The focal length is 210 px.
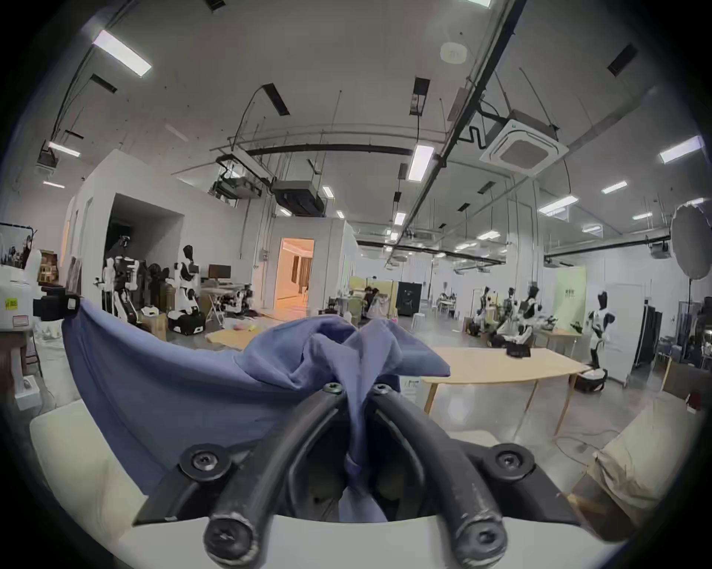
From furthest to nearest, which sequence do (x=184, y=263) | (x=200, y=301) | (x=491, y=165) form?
(x=491, y=165) > (x=200, y=301) > (x=184, y=263)

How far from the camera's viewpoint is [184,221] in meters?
3.71

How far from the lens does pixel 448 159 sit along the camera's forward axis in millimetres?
5173

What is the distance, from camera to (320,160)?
20.534 ft

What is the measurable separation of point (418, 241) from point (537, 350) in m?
7.13

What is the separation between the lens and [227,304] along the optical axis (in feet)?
11.95

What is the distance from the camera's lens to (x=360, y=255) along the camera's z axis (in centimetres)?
826.0

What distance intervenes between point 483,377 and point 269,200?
266.61 inches

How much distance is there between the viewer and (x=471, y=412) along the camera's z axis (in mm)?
1847

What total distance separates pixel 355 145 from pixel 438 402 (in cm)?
425.1

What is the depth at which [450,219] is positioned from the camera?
8278 mm

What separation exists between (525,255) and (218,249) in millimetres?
8822

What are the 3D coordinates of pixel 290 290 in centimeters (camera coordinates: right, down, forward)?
(-220.3, 20.1, 693.5)

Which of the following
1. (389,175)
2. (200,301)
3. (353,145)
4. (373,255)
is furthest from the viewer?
(373,255)

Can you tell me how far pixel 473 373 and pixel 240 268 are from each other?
620.9 cm

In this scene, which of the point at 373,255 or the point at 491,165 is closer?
the point at 491,165

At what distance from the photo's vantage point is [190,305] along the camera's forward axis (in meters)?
2.97

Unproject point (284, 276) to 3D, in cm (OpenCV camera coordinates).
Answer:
(-239.1, -27.5, 685.5)

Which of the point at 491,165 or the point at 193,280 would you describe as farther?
the point at 491,165

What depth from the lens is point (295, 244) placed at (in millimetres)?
6886

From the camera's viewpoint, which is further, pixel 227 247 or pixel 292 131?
pixel 227 247

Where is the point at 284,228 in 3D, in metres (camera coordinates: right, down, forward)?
(-2.305, -1.824, 6.388)

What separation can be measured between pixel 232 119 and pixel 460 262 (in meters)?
9.02
